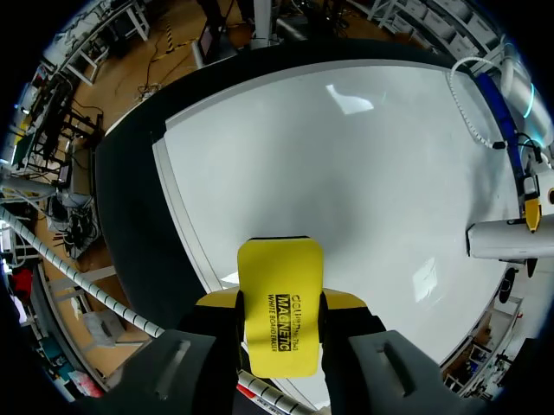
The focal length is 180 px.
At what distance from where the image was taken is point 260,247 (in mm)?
96

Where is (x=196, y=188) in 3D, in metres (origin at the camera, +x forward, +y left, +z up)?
(0.159, 0.080, 0.021)

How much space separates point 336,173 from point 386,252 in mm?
97

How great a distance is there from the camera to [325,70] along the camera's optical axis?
17.2 cm

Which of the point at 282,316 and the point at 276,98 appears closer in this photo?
the point at 282,316

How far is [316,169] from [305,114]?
0.201 feet

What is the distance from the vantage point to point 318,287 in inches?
3.67

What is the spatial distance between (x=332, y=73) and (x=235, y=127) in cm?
14.0

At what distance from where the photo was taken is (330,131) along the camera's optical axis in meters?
0.168

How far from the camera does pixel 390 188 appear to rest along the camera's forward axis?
0.549ft

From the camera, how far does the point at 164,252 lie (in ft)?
0.510

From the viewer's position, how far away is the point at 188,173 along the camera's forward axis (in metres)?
0.160

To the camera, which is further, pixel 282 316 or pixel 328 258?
pixel 328 258

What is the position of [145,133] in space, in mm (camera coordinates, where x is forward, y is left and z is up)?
(161, 164, 95)

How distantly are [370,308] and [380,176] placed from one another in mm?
140

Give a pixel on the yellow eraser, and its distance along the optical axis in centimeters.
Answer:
[279,320], 9.1 centimeters

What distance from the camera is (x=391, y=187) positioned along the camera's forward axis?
0.550 ft
